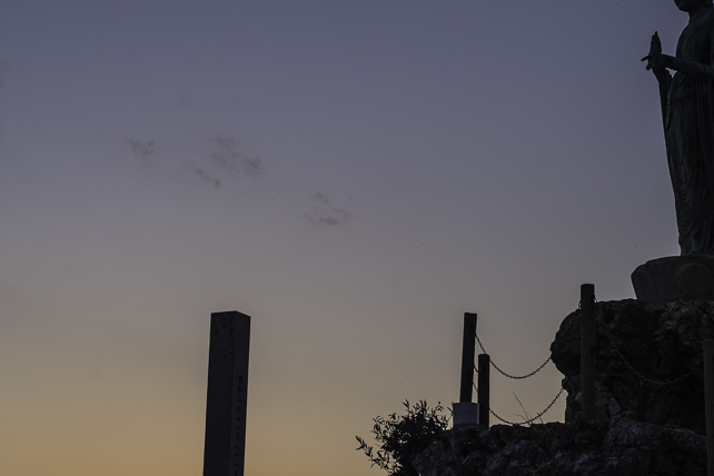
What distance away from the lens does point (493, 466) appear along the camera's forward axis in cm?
1343

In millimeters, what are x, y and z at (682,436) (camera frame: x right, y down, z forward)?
(4097, 2506, 12485)

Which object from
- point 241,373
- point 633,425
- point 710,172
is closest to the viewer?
point 633,425

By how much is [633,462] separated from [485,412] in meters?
7.37

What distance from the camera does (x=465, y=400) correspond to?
19070mm

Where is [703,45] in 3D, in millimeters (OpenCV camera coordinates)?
(6325, -3516, 18376)

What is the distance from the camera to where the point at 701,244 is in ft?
57.6

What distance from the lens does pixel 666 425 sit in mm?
14265

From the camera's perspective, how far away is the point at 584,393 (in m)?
14.9

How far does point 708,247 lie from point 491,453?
237 inches

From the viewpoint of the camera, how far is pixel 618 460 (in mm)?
12120

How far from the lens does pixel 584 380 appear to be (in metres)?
15.0

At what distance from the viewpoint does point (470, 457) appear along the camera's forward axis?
14.2 metres

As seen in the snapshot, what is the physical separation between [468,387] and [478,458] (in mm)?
5232

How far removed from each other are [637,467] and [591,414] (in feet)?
9.15

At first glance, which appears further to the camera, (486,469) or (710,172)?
(710,172)

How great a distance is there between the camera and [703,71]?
18.0 m

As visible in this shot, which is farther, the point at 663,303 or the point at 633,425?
the point at 663,303

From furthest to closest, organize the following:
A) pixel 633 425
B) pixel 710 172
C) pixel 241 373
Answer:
1. pixel 710 172
2. pixel 241 373
3. pixel 633 425

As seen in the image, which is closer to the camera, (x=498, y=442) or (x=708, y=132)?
(x=498, y=442)

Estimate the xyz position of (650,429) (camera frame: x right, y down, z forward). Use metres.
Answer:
(3.68, 2.42, 12.44)

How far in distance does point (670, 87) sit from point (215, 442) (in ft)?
35.2

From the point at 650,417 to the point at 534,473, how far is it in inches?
159
